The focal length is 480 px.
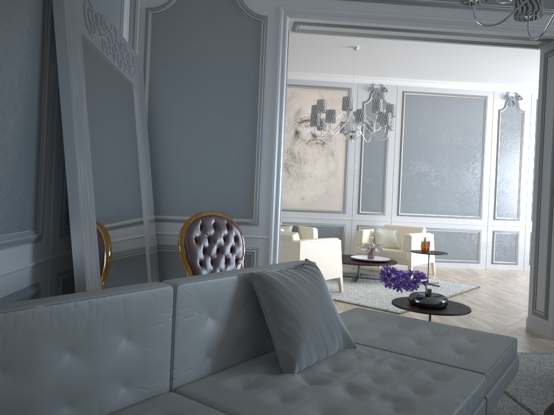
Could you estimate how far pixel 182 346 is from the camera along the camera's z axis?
56.6 inches

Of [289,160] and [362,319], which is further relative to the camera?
[289,160]

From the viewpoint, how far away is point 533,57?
571 centimetres

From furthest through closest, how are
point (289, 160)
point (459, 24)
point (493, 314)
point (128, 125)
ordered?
1. point (289, 160)
2. point (493, 314)
3. point (459, 24)
4. point (128, 125)

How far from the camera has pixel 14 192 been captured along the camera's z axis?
1.59 m

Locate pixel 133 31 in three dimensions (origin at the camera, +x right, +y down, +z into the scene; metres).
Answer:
(-0.92, -1.08, 3.09)

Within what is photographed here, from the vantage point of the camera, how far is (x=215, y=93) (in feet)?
10.7

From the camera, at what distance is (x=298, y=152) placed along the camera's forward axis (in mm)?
6972

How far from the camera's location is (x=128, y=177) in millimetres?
2605

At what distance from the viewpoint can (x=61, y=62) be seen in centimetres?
175

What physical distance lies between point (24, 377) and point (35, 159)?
92 centimetres

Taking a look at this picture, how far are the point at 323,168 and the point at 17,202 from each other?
5.62 metres

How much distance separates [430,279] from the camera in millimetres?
5907

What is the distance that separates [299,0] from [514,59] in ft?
12.3

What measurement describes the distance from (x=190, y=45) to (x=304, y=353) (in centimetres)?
238

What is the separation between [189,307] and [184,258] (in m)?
1.45

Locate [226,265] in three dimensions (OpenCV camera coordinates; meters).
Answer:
(-0.32, 0.42, 3.02)

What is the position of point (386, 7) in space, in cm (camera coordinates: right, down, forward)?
(76, -134, 335)

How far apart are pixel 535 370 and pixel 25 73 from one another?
9.70 feet

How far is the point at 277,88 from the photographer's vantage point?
329 centimetres

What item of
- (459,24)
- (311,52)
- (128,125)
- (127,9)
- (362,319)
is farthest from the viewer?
(311,52)

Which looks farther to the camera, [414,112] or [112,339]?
[414,112]

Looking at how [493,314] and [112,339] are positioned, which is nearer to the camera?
[112,339]
